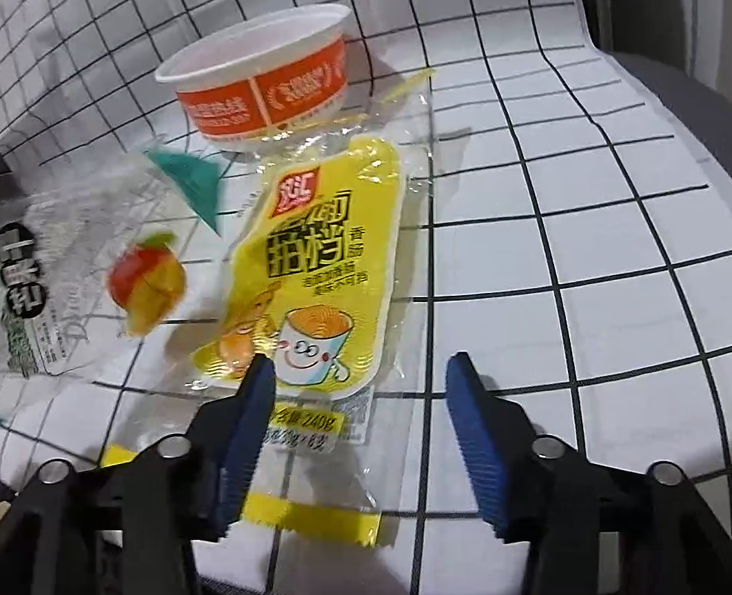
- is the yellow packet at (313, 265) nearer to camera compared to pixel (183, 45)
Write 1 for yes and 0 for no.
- 1
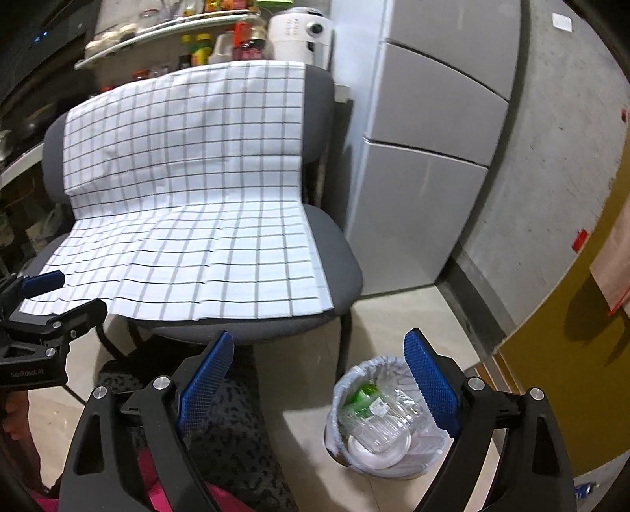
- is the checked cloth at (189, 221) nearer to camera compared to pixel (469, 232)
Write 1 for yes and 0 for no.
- 1
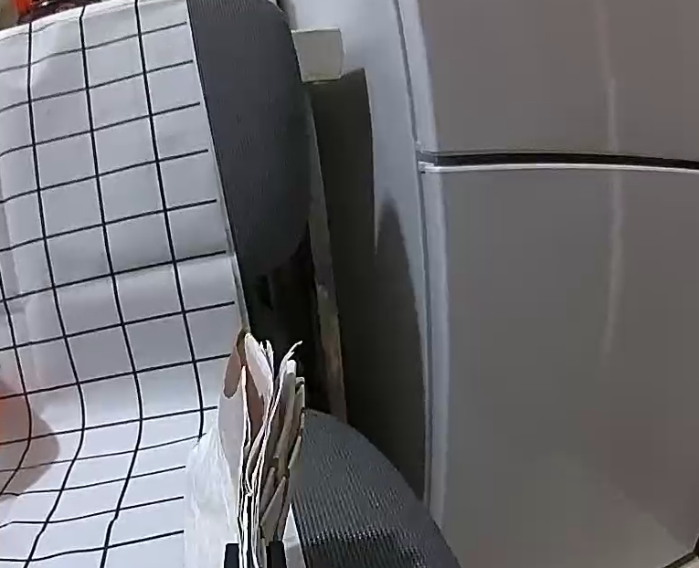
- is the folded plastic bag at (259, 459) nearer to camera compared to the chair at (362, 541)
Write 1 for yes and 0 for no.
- 1
